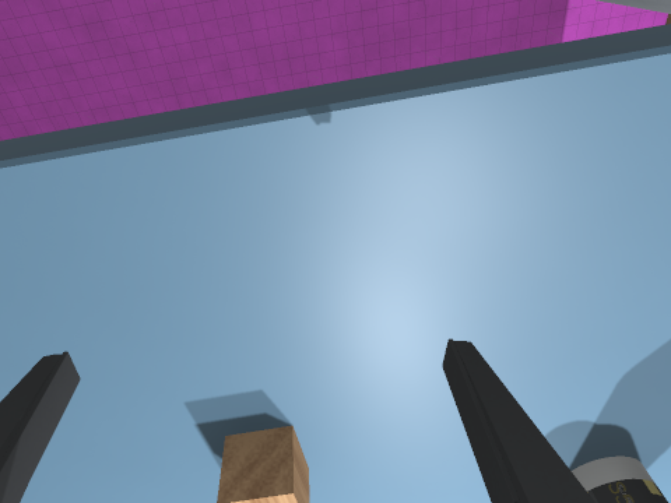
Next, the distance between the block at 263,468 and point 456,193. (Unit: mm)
approximately 174 mm
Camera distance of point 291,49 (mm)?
approximately 800 mm
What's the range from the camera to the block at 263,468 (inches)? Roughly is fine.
approximately 9 in
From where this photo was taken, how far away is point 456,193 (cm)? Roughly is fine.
approximately 17 cm
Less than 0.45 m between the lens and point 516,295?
yes
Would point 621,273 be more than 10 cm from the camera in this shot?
yes
